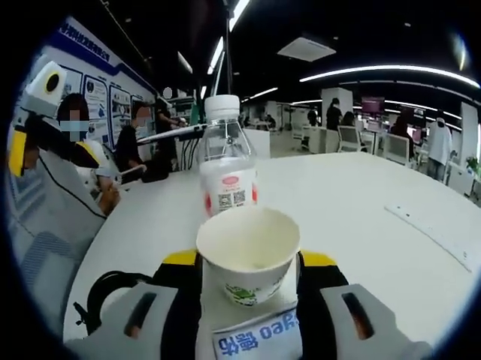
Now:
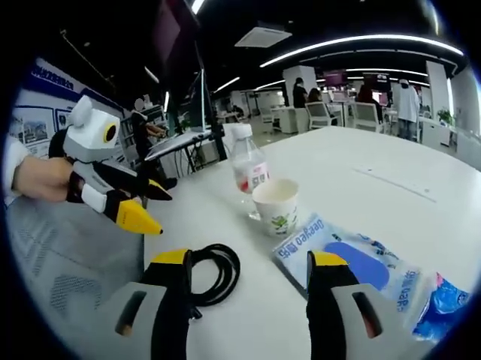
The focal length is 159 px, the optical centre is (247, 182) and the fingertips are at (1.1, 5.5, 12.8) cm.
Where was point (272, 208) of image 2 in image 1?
[227, 274]
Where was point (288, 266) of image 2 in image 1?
out of view
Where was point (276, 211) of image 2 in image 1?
[236, 279]
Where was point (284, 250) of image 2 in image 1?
[230, 342]
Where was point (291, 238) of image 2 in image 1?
[252, 325]
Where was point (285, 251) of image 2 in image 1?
[231, 343]
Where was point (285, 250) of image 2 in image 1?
[233, 343]
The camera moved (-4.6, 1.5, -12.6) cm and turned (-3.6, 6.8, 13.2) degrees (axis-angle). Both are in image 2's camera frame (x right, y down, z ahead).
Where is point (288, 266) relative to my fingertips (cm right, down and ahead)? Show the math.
In image 1: out of view, so can't triangulate
Estimated depth ≈ 18.1 cm
Right of the camera ≈ 5.3 cm
Down from the camera ≈ 11.0 cm
From the fingertips = (right, down, depth) - fingertips = (5.3, 11.0, 18.1) - (1.1, 5.5, 12.8) = (4.2, 5.5, 5.3) cm
Is that point where the fingertips would close? no
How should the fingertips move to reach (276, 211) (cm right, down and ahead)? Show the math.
In image 1: (236, 279)
Lens distortion: too large to triangulate
Estimated depth ≈ 21.2 cm
Right of the camera ≈ 4.1 cm
Down from the camera ≈ 3.9 cm
From the fingertips = (right, down, depth) - fingertips = (4.1, 3.9, 21.2) - (1.1, 5.5, 12.8) = (3.0, -1.6, 8.4) cm
Is that point where the fingertips would close? no
